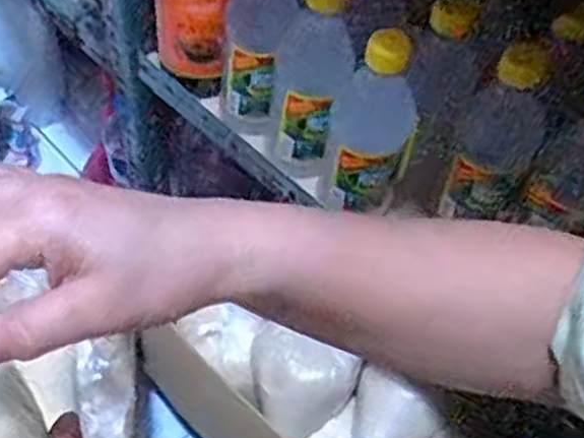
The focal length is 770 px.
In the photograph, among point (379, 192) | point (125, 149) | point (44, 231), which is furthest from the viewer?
point (125, 149)

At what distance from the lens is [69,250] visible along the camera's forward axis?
283mm

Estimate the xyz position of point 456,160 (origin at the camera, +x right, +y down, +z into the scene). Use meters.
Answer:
(0.123, -0.043, 0.617)

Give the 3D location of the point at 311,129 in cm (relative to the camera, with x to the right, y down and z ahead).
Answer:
(1.4, -7.2, 65.7)

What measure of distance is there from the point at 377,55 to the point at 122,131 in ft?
1.439

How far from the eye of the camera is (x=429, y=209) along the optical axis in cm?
64.9

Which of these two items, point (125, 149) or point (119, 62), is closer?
point (119, 62)

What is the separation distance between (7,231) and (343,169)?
1.228ft

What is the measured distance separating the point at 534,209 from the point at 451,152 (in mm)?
75

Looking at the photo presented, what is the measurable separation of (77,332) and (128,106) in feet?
2.009

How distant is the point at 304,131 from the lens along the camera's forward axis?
660 millimetres

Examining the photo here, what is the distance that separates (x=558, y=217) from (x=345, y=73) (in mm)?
195

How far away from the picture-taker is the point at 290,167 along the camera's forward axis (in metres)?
0.688

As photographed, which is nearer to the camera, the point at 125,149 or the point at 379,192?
the point at 379,192

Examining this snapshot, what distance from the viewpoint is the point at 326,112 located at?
0.645m

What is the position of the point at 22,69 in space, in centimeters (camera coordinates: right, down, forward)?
(-40.5, -22.3, 116.4)

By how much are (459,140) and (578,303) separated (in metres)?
0.274

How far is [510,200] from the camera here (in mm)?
615

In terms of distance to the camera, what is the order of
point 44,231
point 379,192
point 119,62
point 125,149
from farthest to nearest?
point 125,149 → point 119,62 → point 379,192 → point 44,231

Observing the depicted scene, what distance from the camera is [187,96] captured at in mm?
748

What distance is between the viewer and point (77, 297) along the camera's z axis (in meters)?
0.287

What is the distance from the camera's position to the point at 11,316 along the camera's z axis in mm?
289
